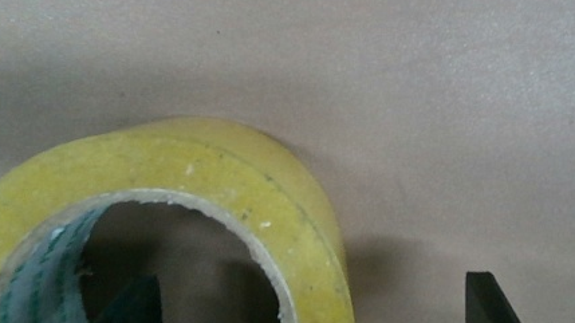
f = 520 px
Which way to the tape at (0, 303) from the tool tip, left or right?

Left for the tape at (0, 303).

